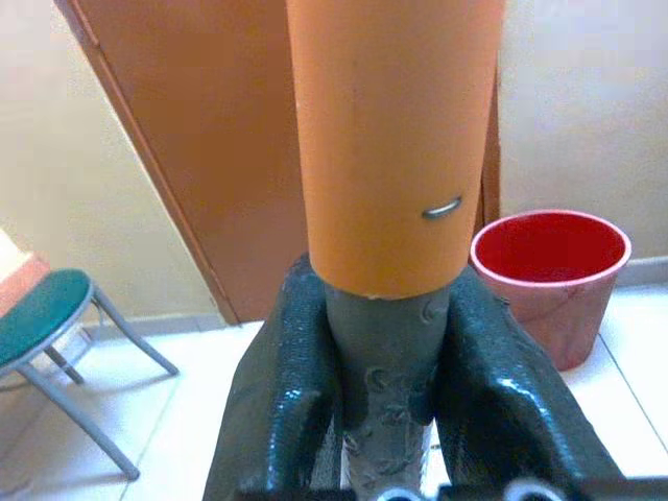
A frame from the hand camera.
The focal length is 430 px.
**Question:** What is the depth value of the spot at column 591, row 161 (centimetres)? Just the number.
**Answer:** 93.9

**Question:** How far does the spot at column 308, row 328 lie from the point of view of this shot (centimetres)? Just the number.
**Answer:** 6.6

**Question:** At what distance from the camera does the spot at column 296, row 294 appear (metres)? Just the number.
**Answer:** 0.073

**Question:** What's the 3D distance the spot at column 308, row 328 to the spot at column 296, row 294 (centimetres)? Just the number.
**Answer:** 0.8

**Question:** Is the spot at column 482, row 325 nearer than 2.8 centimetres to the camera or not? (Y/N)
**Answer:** N

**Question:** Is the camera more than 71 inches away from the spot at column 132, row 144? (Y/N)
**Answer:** N

